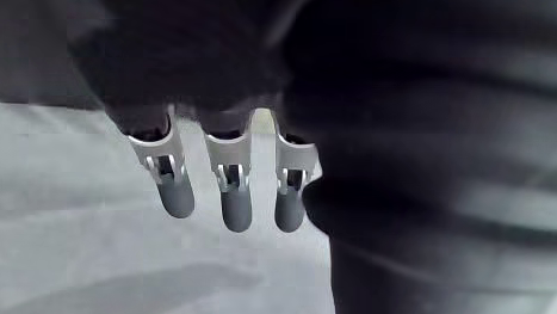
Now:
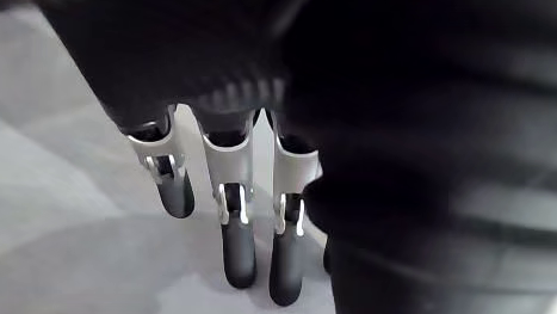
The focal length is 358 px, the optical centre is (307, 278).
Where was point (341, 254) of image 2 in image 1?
on the gripper
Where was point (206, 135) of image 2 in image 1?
on the gripper
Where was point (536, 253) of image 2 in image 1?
on the gripper
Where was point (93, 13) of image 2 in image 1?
on the gripper
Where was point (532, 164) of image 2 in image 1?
on the gripper
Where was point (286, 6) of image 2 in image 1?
on the gripper
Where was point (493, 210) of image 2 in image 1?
on the gripper
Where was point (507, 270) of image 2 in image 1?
on the gripper
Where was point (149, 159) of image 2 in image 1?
on the gripper
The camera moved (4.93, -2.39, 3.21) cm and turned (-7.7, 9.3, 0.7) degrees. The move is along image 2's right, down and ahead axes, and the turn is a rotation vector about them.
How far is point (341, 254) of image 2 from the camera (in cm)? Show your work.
Same point in image 1: it moves with the camera, so can't triangulate
Depth by eye ≈ 6.5 cm
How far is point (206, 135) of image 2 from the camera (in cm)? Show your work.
Same point in image 1: it moves with the camera, so can't triangulate
Depth by eye ≈ 13.1 cm
